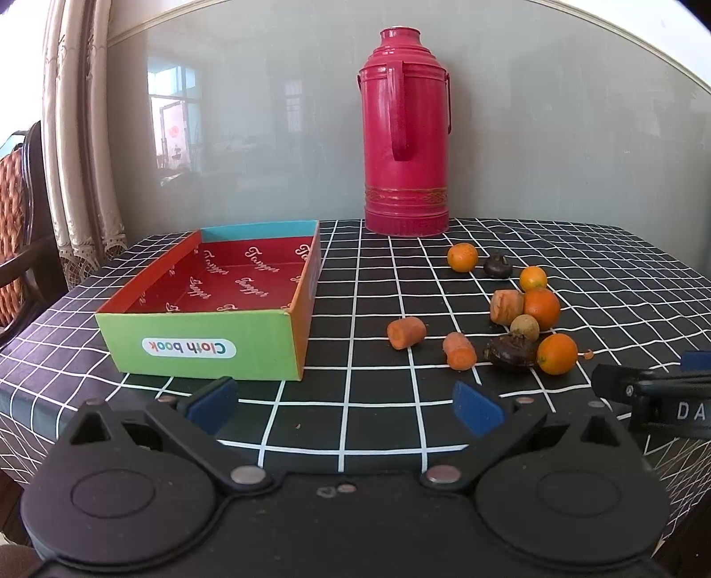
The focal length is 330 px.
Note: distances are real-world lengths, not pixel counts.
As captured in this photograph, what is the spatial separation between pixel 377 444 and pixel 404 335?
97 mm

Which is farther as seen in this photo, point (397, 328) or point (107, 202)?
point (107, 202)

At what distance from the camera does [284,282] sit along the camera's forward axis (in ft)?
1.252

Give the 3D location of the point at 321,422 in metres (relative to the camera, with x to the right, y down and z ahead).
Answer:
(-0.017, 0.075, 0.196)

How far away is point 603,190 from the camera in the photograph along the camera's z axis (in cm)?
58.8

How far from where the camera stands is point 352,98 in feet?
1.820

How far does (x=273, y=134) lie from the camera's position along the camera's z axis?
58.9 cm

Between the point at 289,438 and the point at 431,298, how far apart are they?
21.1 centimetres

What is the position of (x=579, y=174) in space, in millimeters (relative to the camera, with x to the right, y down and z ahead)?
(527, -292, 580)

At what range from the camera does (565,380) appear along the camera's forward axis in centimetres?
20.4

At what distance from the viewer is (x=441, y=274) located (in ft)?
1.264

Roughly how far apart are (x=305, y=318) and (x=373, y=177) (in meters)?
0.345

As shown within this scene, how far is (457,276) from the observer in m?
0.380

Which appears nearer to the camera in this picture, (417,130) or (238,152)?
(417,130)

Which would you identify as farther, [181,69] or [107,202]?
[107,202]

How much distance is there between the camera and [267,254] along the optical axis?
1.396 feet

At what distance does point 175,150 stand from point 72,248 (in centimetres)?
31.8

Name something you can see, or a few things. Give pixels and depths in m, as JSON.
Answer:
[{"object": "tall red thermos", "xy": [405, 133], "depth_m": 0.442}]
